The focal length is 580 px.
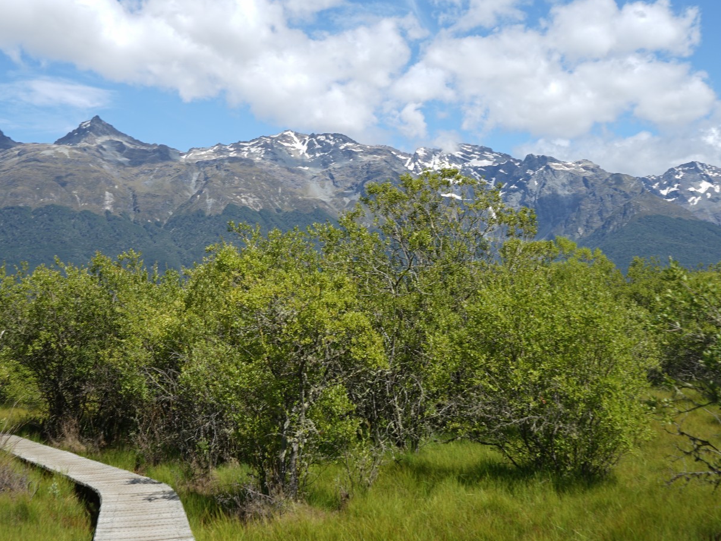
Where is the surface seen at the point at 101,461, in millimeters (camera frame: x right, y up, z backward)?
(-10596, -7739, -24181)

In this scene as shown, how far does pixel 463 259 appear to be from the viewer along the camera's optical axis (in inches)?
945

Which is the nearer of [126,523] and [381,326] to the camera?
[126,523]

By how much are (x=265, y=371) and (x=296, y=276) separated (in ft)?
7.95

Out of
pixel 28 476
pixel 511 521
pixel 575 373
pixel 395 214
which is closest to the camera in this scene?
pixel 511 521

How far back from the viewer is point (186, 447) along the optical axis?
864 inches

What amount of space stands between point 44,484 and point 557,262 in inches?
1696

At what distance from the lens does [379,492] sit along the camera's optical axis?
15.8 meters

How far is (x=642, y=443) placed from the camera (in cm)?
2338

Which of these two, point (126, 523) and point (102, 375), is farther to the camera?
point (102, 375)

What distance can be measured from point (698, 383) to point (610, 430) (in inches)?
261

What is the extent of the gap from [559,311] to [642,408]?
2994 mm

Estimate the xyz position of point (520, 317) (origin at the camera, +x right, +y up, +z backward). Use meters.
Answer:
(4.38, -1.25, -16.11)

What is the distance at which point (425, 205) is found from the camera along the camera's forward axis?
25.3 m

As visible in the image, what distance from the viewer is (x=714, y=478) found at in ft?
42.0

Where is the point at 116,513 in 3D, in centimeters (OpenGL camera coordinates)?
(-587, -580, -1435)

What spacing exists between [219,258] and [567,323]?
1299 centimetres

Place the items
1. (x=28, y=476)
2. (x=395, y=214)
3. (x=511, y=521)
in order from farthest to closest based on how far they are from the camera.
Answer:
(x=395, y=214) → (x=28, y=476) → (x=511, y=521)

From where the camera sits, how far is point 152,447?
23.8m

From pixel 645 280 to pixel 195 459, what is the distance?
58335 millimetres

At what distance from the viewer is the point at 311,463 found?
51.9 feet

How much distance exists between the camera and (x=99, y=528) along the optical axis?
13.2 m

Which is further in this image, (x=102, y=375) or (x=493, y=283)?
(x=102, y=375)
